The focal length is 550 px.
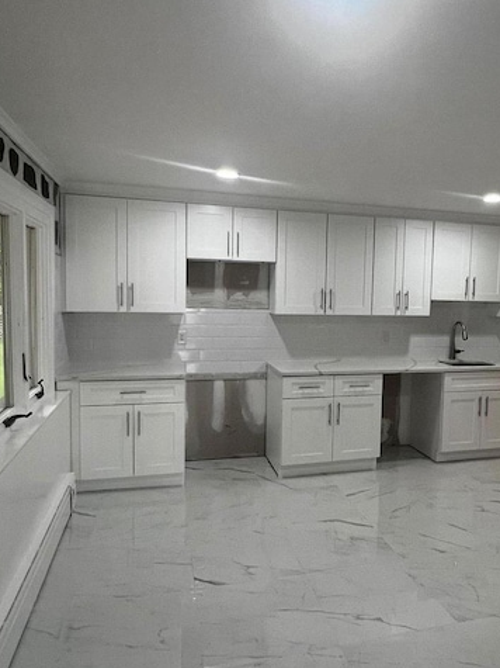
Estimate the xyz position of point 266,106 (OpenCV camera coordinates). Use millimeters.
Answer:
(82, -992, 2377)

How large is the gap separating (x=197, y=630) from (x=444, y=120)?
8.57 ft

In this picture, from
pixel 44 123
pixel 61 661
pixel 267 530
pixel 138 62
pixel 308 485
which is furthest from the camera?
pixel 308 485

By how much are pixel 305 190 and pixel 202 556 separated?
2.72 meters

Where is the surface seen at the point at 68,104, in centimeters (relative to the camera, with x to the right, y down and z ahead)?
(-80, -103, 256)

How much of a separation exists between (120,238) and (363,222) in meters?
2.12

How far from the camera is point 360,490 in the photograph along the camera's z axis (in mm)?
4368

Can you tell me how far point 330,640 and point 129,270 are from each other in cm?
311

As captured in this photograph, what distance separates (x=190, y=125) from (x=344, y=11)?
135cm

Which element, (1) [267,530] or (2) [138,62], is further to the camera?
(1) [267,530]

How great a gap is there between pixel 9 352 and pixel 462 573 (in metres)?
2.83

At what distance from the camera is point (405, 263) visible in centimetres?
502

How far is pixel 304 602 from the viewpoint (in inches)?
109

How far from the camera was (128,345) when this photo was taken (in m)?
4.94

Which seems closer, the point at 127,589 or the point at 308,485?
the point at 127,589

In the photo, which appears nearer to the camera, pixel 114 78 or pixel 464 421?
pixel 114 78

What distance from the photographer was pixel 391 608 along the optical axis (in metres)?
2.68

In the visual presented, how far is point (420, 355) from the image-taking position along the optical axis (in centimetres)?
550

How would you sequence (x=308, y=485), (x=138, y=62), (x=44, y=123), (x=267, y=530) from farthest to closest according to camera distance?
(x=308, y=485) → (x=267, y=530) → (x=44, y=123) → (x=138, y=62)

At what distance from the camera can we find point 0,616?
2.39m

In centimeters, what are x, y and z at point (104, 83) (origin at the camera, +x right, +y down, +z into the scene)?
(-57, -100, 226)

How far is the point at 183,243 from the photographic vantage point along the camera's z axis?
4.60m

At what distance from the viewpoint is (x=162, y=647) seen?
8.12 ft
